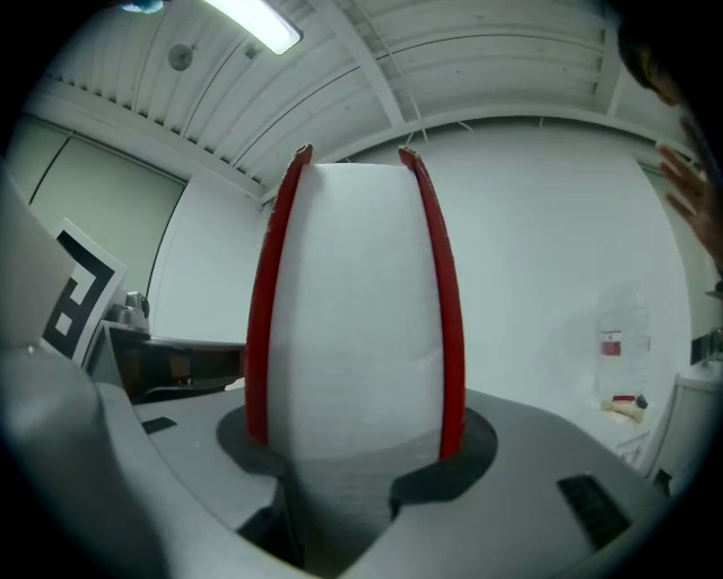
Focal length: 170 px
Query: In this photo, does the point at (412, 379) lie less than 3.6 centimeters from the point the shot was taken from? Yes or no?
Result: No.
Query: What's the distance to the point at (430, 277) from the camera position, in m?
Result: 0.075 meters, roughly.
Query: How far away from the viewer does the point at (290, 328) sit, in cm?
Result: The point at (290, 328) sits about 6.7 centimeters away.
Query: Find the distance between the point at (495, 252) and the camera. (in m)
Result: Approximately 0.738 meters.
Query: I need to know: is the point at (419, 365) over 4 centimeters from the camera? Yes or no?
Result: Yes.
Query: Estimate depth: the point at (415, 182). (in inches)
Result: Looks like 3.6 inches.
